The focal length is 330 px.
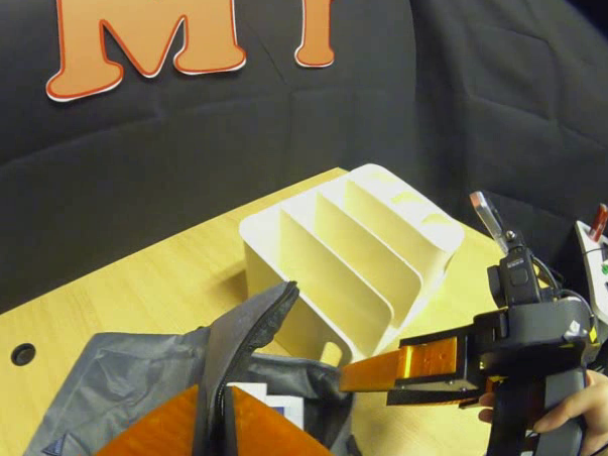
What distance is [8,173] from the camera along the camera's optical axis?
33.5cm

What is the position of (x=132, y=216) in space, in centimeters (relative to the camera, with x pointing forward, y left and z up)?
(58.3, 34.1, 3.3)

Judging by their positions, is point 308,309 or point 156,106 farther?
point 156,106

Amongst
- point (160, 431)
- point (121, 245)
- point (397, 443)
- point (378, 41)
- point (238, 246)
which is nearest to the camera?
point (160, 431)

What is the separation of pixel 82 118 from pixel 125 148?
4.32 inches

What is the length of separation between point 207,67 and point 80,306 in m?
0.593

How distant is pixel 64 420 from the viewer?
0.883 ft

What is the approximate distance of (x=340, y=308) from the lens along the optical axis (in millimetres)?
487

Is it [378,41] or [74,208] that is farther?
[378,41]

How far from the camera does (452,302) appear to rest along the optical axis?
1.974ft

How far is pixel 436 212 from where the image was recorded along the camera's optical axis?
1.929 feet

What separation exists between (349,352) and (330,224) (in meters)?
0.261

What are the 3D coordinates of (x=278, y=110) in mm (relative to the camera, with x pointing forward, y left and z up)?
(743, 45, 325)

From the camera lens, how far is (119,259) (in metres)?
0.614

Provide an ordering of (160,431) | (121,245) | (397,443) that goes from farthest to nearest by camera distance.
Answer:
(121,245)
(397,443)
(160,431)

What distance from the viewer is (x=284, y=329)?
1.535ft

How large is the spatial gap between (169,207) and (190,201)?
5.3cm

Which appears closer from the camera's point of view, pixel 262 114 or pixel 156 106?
pixel 156 106

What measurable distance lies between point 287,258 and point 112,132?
389mm

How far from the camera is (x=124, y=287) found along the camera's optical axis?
0.559 metres

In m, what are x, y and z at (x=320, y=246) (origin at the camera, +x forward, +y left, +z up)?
(0.468, -0.024, -0.030)

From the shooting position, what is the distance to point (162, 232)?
0.674 metres

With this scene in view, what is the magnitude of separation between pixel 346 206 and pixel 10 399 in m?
0.737
